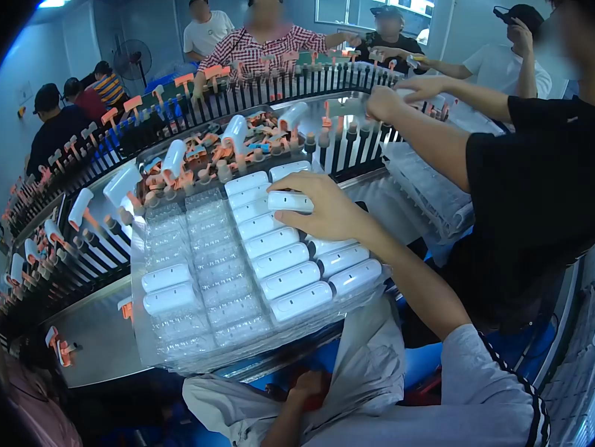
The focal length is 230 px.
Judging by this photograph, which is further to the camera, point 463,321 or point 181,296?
point 463,321

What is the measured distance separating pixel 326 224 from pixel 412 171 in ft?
1.227

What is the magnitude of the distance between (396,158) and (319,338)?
3.415ft

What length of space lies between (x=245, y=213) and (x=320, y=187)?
0.404 ft

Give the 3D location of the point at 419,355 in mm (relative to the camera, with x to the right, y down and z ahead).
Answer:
(627, 692, 924)

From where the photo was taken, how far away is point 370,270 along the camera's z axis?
0.291 metres

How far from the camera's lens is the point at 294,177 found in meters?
0.319

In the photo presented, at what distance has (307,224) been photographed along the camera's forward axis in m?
0.299

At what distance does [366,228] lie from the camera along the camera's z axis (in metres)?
0.302

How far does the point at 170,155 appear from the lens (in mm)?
322

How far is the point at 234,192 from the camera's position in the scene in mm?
367

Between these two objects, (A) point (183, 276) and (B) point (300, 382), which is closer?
(A) point (183, 276)

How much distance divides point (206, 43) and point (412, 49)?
1.840 meters

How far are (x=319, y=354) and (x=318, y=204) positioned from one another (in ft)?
3.541

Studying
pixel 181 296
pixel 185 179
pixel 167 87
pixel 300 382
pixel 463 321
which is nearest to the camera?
pixel 181 296

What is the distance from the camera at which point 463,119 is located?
0.693m

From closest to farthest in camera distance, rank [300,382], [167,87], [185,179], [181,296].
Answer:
[181,296] → [185,179] → [300,382] → [167,87]

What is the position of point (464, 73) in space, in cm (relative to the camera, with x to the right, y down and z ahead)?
(89.3, -83.8, 79.7)

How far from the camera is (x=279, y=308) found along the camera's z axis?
249mm

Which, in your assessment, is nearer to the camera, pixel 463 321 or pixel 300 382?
pixel 463 321

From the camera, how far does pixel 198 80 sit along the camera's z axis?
78.9cm

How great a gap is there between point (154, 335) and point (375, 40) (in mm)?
1849

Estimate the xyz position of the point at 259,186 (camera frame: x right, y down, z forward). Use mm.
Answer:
(-62, -60, 369)
